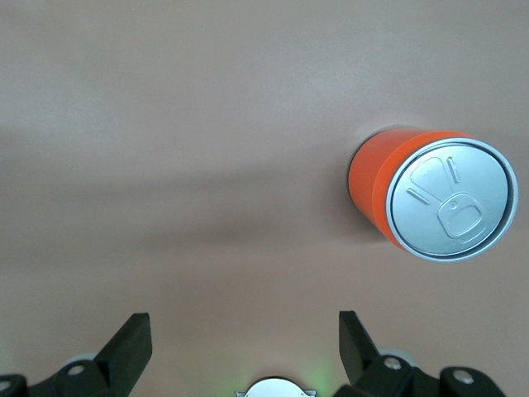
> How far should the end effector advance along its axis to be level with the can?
24.3 centimetres
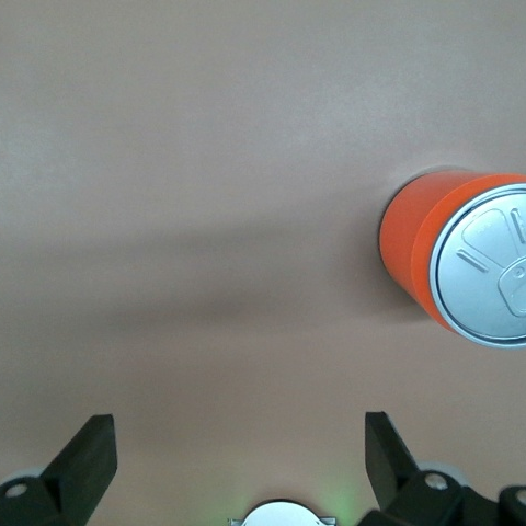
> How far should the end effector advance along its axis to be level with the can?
24.2 centimetres
